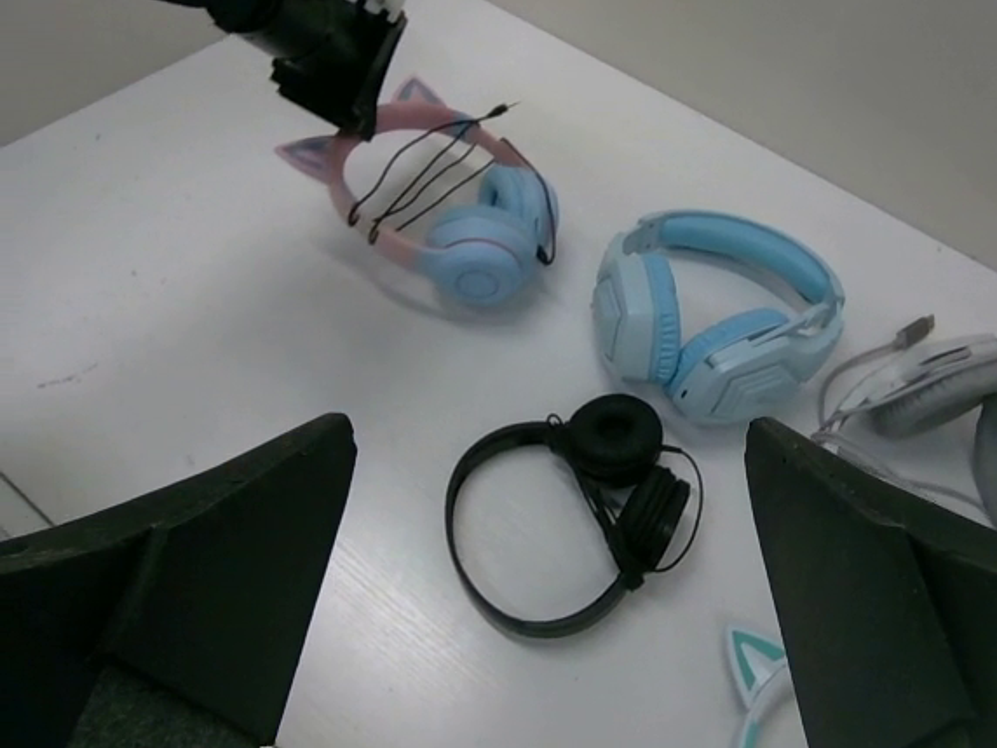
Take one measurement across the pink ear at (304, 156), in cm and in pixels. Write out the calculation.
Physical span ≈ 3.9 cm
Edge pixels: (275, 153), (324, 159)
Apparent span = √((324 - 275)² + (159 - 153)²) = 49 px
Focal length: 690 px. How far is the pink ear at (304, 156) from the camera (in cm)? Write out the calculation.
Distance = focal length × physical span / apparent span = 690 × 3.9 / 49 = 54.9 cm
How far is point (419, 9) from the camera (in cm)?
82.3
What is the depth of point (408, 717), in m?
0.411
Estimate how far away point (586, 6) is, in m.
0.765
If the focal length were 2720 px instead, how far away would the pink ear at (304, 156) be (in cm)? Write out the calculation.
Distance = focal length × physical span / apparent span = 2720 × 3.9 / 49 = 216.5 cm
